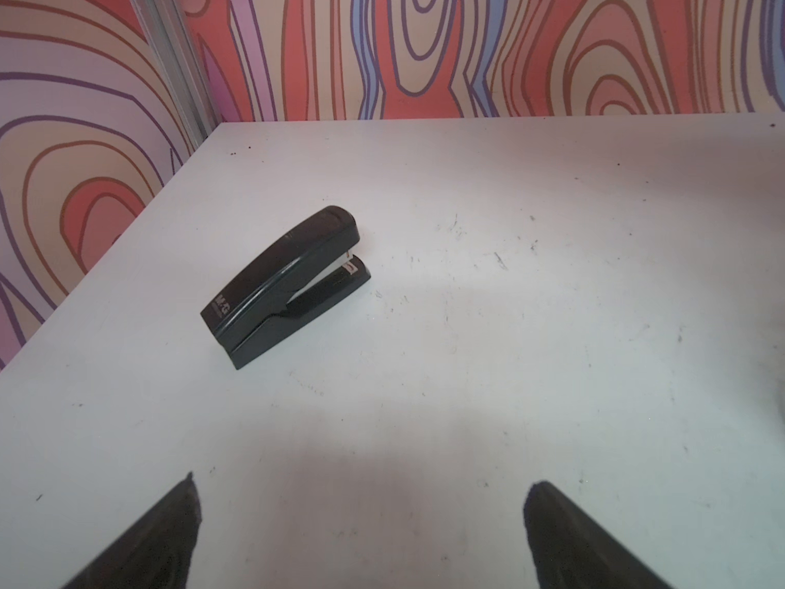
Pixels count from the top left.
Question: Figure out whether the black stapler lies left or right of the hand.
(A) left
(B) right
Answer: A

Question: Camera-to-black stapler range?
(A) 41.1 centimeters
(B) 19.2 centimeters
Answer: B

